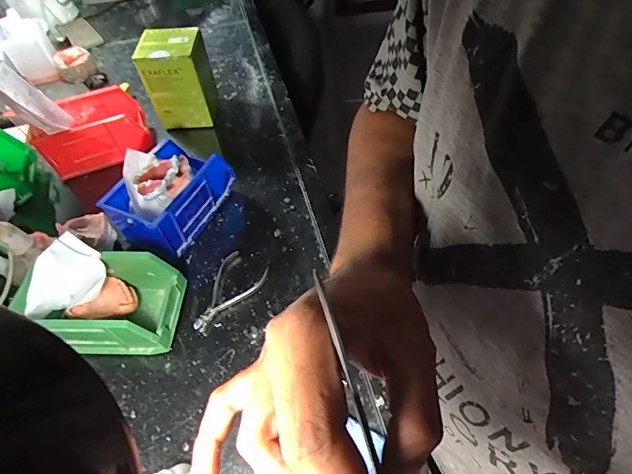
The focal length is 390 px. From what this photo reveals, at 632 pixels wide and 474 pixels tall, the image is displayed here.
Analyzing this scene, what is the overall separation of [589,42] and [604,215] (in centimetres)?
6.6

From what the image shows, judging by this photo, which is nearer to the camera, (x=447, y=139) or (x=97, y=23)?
(x=447, y=139)

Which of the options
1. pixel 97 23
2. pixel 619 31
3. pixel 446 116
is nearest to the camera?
pixel 619 31

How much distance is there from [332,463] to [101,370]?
44.0 cm

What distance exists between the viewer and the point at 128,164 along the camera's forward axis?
21.41 inches

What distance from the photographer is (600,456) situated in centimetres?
19.0

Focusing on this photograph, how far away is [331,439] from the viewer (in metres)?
0.143

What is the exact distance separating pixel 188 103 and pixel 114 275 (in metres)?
0.339

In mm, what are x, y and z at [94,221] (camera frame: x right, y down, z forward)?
(-315, -21, 561)

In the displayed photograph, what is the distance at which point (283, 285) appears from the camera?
1.764ft

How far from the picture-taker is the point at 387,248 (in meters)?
0.242

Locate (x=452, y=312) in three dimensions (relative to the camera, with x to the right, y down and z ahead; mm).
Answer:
(87, 48, 249)

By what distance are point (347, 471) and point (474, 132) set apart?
0.535ft

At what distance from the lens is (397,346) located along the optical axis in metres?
0.174

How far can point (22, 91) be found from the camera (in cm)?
62.2

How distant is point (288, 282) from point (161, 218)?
0.184m

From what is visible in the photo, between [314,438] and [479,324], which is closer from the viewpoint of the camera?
[314,438]

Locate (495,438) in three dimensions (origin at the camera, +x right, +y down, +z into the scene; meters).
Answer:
(0.115, 0.129, 0.248)

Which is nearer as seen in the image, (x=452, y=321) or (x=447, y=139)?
(x=447, y=139)

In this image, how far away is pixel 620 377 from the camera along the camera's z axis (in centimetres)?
16.8

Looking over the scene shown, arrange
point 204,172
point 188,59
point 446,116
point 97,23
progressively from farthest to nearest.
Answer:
point 97,23 → point 188,59 → point 204,172 → point 446,116

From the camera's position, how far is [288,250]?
0.574m

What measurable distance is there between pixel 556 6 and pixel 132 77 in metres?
0.908
